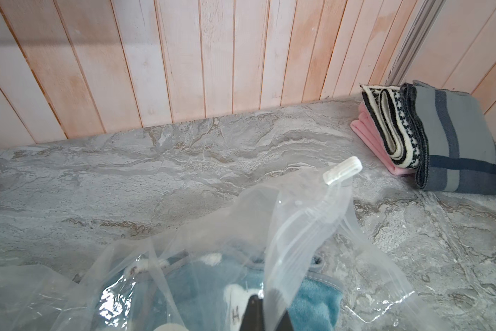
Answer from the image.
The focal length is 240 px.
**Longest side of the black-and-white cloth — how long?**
Roughly 178 mm.

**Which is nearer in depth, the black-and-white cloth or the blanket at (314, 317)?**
The blanket.

